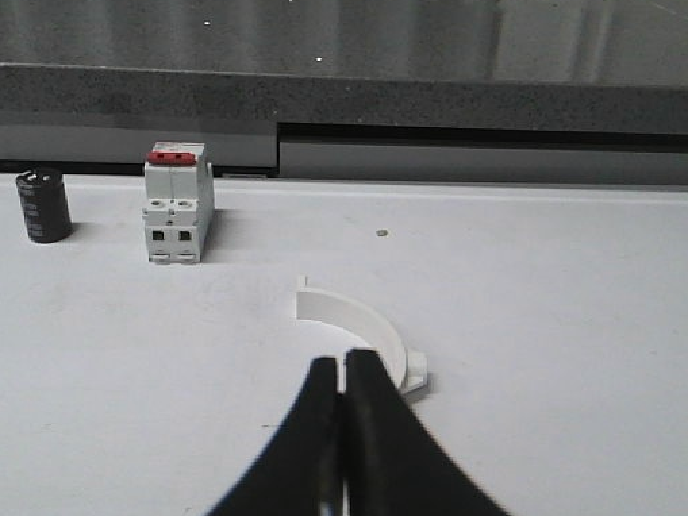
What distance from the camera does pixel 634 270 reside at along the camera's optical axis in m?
0.48

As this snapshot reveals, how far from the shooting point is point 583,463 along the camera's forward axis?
0.33 meters

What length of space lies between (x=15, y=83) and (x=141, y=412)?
31.1 cm

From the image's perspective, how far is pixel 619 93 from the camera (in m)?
0.53

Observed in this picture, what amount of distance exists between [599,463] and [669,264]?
0.22 m

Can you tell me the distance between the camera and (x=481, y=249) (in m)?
0.50

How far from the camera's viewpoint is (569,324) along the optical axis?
1.389 ft

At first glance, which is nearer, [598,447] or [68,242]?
[598,447]

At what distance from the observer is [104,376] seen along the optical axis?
367mm

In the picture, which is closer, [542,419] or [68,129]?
[542,419]

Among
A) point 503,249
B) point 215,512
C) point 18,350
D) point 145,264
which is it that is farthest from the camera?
point 503,249

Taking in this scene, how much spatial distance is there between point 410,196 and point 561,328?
0.19m

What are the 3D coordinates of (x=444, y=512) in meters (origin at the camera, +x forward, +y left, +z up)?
(0.069, -0.010, -0.026)

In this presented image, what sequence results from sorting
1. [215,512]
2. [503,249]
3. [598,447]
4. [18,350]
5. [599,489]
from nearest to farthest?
[215,512] → [599,489] → [598,447] → [18,350] → [503,249]

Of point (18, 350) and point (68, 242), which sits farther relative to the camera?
point (68, 242)

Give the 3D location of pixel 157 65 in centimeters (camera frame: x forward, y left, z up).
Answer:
(52.2, 14.8, 15.3)

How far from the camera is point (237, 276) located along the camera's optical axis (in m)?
0.45

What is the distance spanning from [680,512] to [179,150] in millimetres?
356

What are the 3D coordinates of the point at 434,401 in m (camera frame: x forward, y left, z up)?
(0.361, -0.048, -0.077)

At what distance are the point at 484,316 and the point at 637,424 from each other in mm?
107

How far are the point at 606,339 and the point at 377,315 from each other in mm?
143

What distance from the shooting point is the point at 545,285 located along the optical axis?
0.46 meters

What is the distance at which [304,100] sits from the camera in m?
0.53
